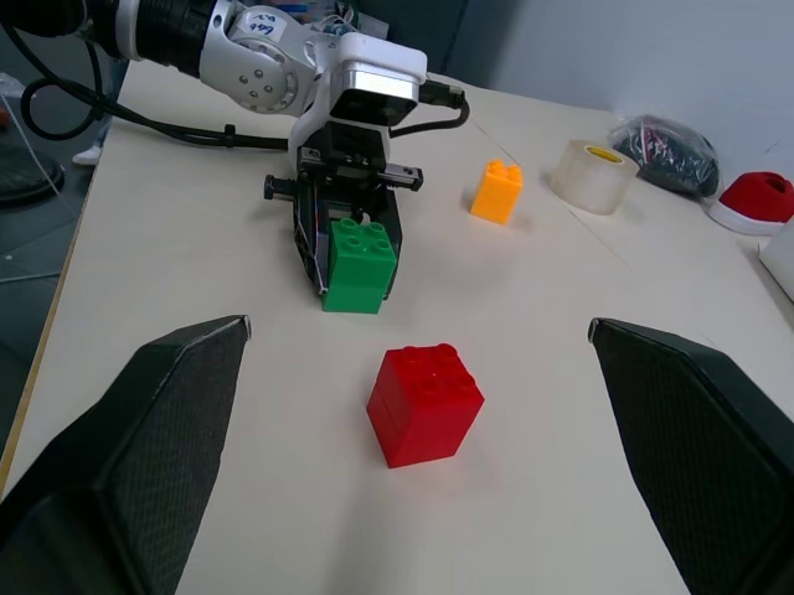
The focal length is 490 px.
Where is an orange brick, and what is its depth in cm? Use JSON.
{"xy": [500, 185], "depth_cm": 38.8}
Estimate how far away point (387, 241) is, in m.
0.263
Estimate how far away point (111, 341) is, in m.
0.211
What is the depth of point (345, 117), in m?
0.285
